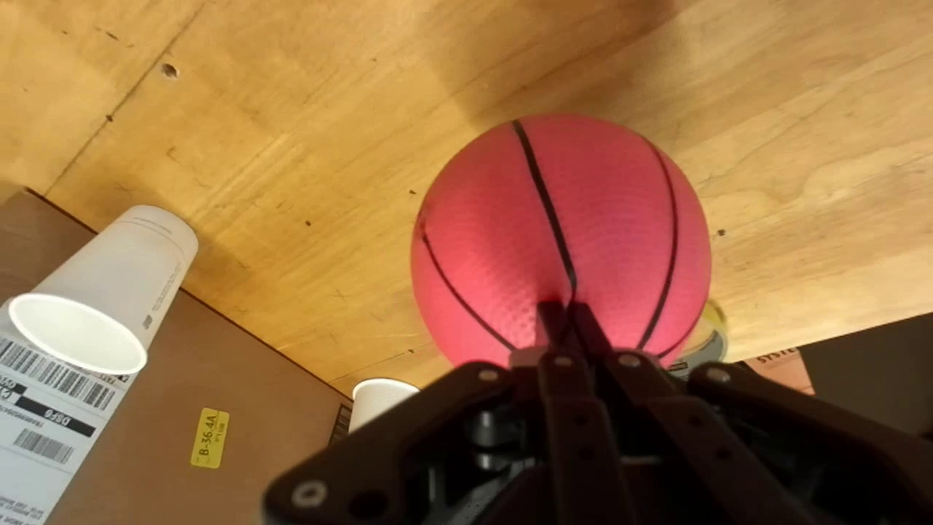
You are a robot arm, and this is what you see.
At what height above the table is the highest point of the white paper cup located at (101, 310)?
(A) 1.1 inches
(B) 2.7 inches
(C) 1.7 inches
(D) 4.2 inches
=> D
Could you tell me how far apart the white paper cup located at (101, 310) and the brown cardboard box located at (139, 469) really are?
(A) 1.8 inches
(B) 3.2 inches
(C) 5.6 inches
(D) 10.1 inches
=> C
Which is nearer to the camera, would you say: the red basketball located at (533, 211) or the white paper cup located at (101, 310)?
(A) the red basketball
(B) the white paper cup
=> A
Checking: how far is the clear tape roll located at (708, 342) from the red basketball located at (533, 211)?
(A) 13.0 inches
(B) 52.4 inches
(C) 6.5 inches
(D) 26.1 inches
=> A
